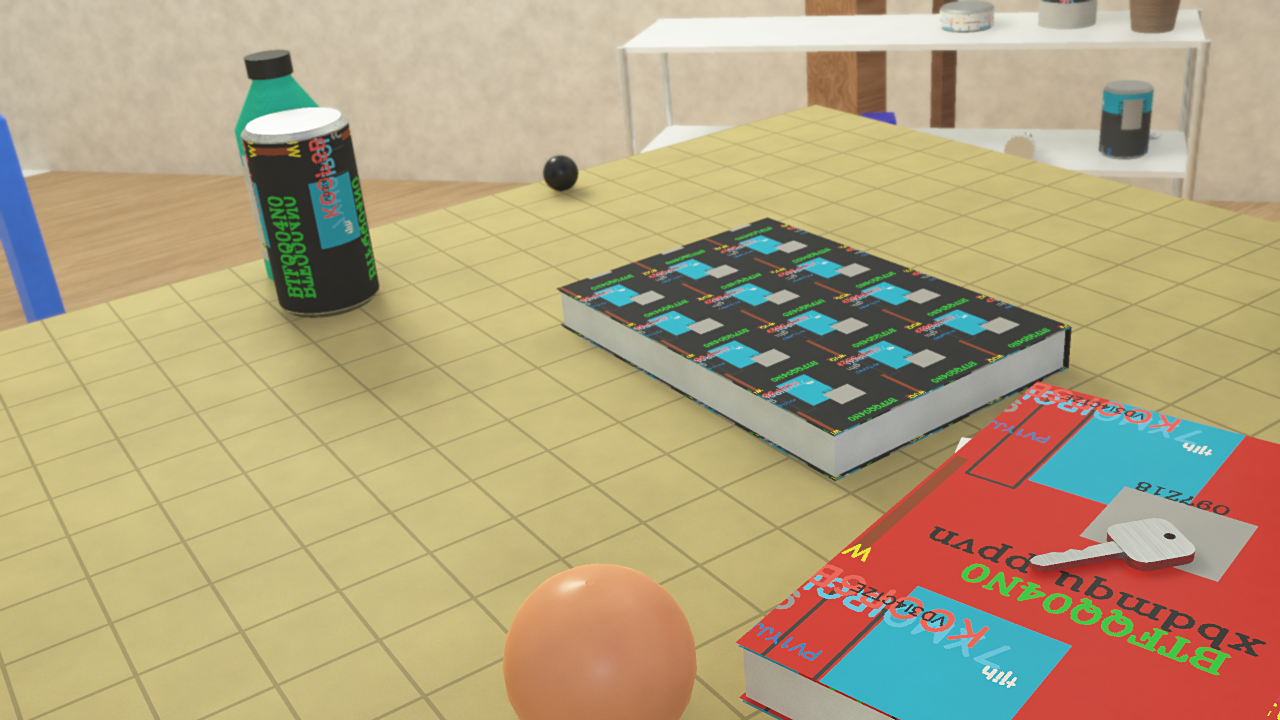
How far back from the lens is the book @ (814, 341)?
Options: 7.3 cm | 66.7 cm | 15.3 cm | 31.9 cm
Answer: 66.7 cm
between point (1159, 488) and the ball @ (599, 649) which is further from camera
Options: the ball @ (599, 649) | point (1159, 488)
Answer: point (1159, 488)
please estimate depth for the key @ (1129, 546)
Options: 44.3 cm | 93.5 cm
Answer: 44.3 cm
I want to know how far point (55, 607) is from the camera.
Options: 153.4 cm | 91.9 cm | 55.0 cm
Answer: 55.0 cm
Straight-line distance, the ball @ (599, 649) to the book @ (814, 341)?
Options: 30.1 cm | 259.3 cm | 61.7 cm | 126.5 cm
Answer: 30.1 cm
Estimate how far from the lens point (902, 712) is.
Options: 83.7 cm | 38.4 cm | 17.6 cm | 8.1 cm
Answer: 38.4 cm
